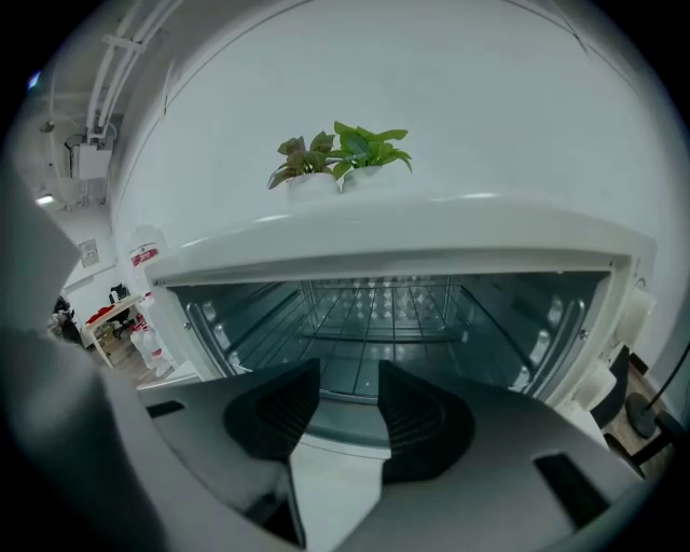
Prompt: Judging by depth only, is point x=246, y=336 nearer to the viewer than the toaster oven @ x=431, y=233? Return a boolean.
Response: false

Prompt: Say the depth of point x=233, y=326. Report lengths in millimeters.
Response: Its depth is about 172 millimeters.

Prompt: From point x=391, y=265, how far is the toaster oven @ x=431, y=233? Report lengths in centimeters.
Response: 1.5 centimeters

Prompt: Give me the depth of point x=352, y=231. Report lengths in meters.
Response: The depth is 0.044 meters.

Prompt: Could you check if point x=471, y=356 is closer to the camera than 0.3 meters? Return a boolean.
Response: true

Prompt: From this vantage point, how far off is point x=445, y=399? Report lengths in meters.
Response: It's roughly 0.047 meters from the lens.

